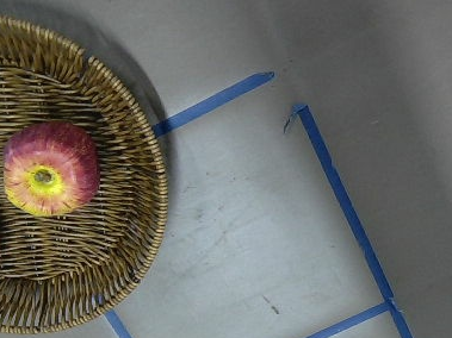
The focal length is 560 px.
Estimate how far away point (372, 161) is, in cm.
47.7
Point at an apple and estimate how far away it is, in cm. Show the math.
Pixel: (50, 157)
Edges: (43, 122), (56, 214)
Size in the image = √((56 − 43)² + (214 − 122)²) = 93 px
Real size ≈ 6.6 cm
Distance from the camera = focal length × real size ÷ size in the image = 560 × 6.6 ÷ 93 = 39.7 cm
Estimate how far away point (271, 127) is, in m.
0.462
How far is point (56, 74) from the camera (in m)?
0.426
